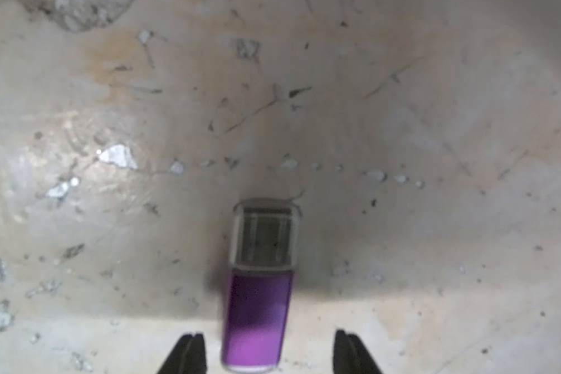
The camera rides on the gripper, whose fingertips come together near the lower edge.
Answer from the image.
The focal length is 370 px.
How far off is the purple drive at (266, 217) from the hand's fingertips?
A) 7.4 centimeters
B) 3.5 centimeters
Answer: B
